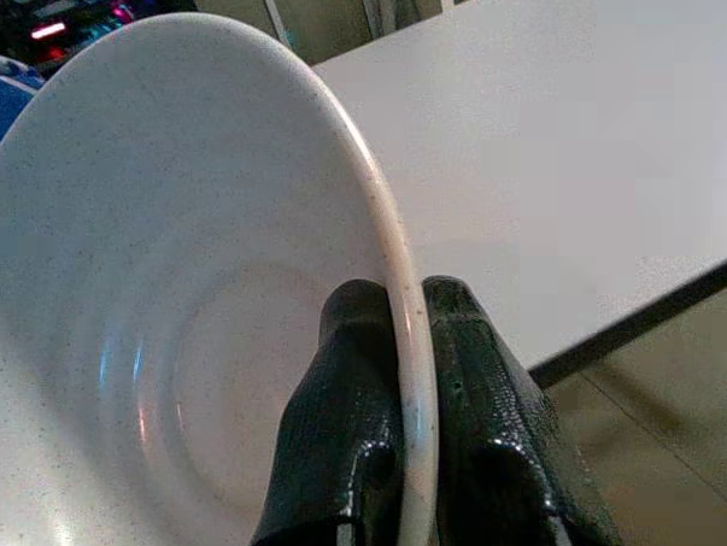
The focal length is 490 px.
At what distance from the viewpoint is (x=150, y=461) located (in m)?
0.145

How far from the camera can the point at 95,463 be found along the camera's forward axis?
145 millimetres

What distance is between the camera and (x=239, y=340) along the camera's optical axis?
0.457 ft

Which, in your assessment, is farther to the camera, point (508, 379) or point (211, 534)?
point (211, 534)

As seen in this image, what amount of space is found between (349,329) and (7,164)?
117mm

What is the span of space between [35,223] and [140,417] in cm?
6.4

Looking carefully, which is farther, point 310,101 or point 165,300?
point 165,300

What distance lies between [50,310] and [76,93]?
6.6 cm

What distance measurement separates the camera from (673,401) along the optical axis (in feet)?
2.953

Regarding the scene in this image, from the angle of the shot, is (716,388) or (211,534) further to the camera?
(716,388)

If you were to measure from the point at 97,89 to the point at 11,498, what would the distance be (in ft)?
0.373

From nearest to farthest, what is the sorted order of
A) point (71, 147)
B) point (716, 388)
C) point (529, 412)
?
1. point (529, 412)
2. point (71, 147)
3. point (716, 388)

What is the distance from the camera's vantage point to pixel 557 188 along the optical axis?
28.5cm

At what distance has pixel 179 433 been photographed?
0.145m

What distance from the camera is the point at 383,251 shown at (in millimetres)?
68

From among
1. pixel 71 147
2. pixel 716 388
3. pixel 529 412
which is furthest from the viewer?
pixel 716 388

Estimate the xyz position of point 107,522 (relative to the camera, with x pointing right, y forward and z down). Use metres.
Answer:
(-0.072, 0.138, 0.070)

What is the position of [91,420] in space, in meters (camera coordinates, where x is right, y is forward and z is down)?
(-0.082, 0.148, 0.044)

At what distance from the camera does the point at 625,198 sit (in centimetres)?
25.6

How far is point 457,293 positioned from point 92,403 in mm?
125

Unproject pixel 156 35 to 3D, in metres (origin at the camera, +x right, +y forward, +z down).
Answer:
(-0.044, 0.102, -0.050)

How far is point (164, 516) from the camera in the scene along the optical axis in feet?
0.451

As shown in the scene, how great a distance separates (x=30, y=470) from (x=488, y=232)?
0.228 metres
